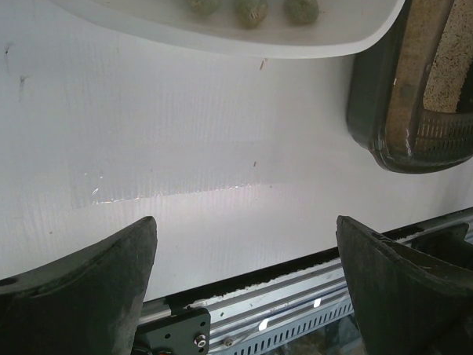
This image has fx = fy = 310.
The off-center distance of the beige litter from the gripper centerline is 28.8 cm to the right.
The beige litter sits 39.0 cm from the camera.
